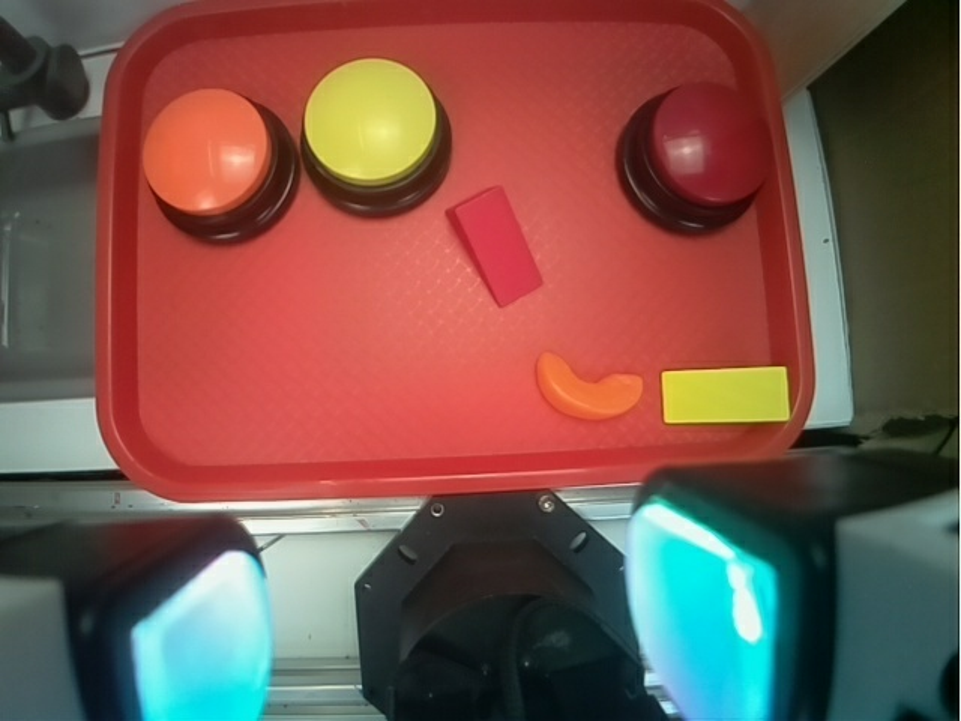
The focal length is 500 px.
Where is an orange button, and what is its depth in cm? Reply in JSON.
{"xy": [219, 152], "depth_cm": 25.6}
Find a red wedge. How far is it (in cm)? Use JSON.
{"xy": [497, 245], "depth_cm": 28.2}
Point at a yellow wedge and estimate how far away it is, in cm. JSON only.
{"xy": [726, 392], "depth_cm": 28.0}
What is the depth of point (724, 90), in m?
0.266
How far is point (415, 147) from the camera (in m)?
0.262
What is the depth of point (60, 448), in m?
0.296
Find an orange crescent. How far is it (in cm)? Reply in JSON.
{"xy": [589, 389], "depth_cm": 28.1}
